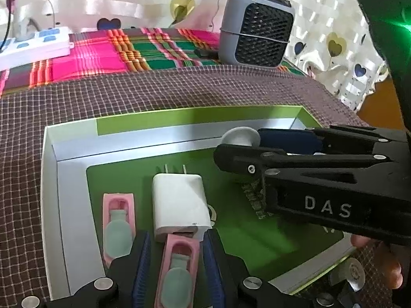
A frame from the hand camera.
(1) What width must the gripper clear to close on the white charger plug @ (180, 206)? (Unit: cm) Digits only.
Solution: 3.2
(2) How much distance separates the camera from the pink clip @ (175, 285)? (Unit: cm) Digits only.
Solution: 10.6
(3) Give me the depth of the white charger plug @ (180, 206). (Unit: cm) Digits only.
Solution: 13.9
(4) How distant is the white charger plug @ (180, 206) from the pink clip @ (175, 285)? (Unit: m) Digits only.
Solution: 0.047
